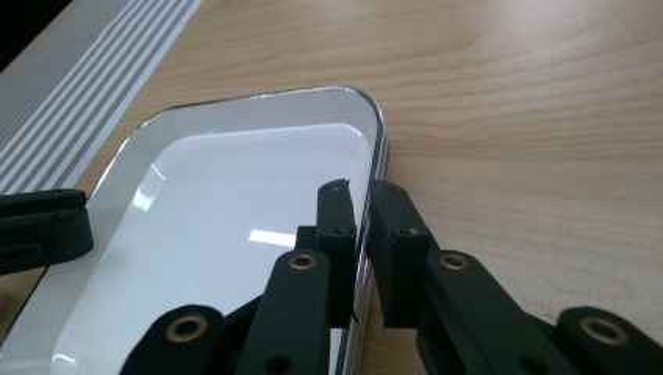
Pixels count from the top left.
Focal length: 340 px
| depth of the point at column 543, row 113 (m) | 0.15 |
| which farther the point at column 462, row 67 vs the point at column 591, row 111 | point at column 462, row 67 |
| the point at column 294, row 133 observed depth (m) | 0.18 |
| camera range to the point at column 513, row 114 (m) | 0.15 |
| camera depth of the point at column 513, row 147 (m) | 0.14 |
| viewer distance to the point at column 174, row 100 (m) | 0.26 |
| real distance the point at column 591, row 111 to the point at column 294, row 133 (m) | 0.13 |
